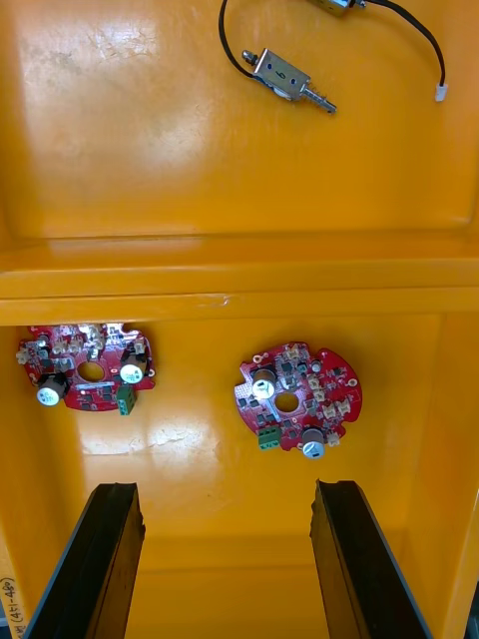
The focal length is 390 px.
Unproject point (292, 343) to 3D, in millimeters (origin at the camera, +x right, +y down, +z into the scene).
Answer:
(44, 24, 272)

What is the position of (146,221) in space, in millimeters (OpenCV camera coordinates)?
(-54, -57, 252)

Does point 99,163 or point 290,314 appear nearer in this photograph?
point 290,314

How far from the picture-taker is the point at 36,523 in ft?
0.97

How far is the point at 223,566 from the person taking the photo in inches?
14.10

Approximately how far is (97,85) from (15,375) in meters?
0.19

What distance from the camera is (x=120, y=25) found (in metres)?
0.21

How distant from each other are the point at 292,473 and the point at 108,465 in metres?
0.15

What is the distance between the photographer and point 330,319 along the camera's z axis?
0.906ft

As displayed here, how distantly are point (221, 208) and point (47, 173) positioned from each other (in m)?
0.11

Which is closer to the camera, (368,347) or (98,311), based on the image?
(98,311)

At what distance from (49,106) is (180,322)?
0.15 m

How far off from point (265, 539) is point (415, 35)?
39.1 cm

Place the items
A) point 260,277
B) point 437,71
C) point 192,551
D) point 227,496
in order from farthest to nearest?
point 192,551, point 227,496, point 437,71, point 260,277

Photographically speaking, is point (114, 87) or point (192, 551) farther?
point (192, 551)

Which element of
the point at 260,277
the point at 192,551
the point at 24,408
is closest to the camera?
the point at 260,277

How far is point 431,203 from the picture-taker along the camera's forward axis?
25.1 centimetres

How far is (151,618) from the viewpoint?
0.33 metres

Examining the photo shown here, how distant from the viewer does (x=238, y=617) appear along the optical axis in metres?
0.33

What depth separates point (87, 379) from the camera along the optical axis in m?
0.28

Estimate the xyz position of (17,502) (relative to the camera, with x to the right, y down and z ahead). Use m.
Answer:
(-0.150, 0.136, 0.274)

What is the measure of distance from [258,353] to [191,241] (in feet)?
0.30

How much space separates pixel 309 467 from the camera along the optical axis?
0.32 meters
